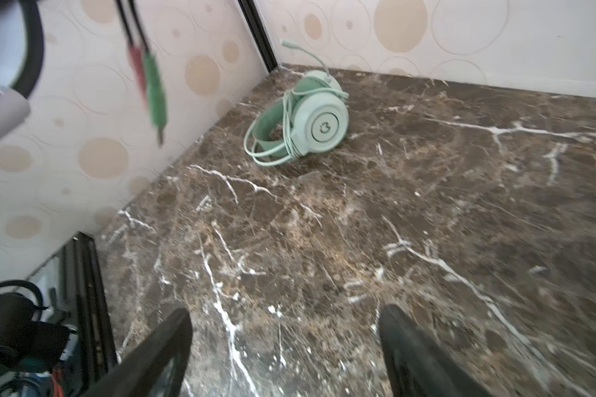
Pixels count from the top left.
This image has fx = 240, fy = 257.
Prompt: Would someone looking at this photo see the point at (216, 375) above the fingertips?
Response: no

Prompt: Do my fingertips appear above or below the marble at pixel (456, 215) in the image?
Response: below

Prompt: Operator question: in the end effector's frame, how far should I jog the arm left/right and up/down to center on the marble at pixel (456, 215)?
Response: right by 22cm, down by 8cm

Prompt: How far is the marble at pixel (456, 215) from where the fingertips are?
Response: approx. 30cm

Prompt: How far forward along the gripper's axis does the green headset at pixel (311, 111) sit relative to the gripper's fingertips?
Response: approx. 34cm

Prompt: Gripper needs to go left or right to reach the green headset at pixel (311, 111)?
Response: right

